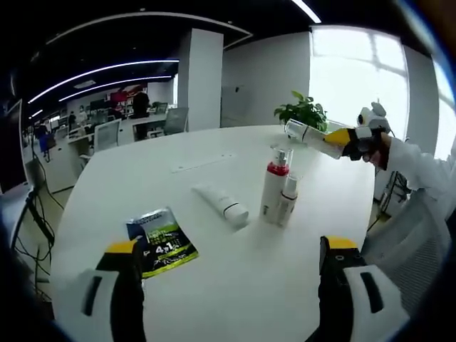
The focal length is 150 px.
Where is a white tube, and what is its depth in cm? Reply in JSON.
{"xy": [233, 211], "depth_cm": 30.4}
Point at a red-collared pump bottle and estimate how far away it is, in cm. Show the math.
Position in the image: (278, 170)
Endpoints: (264, 183), (283, 188)
Size in pixels = sqrt((283 - 264)^2 + (188 - 183)^2) = 20 px
Physical size: about 3.7 cm
Distance = focal length * physical size / size in pixels = 150 * 3.7 / 20 = 27.8 cm
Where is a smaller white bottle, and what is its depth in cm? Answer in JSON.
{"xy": [288, 196], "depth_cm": 26.1}
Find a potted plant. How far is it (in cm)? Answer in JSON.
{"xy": [308, 113], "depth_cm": 84.9}
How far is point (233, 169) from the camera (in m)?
0.541
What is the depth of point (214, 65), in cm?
246.2
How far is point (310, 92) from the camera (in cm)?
198.9
